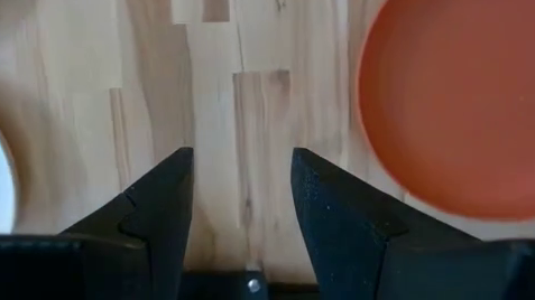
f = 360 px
**Question:** How far ahead of the fingertips is the rust orange top plate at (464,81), measured along the gripper's pointing direction, in cm? Roughly is fine. Return JSON.
**Answer:** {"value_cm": 16}

**Question:** Which way is the rust orange top plate from the fingertips, left or right, and how far, in cm? Roughly is fine. Return JSON. Use signs: + is right.
**Answer:** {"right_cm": 17}

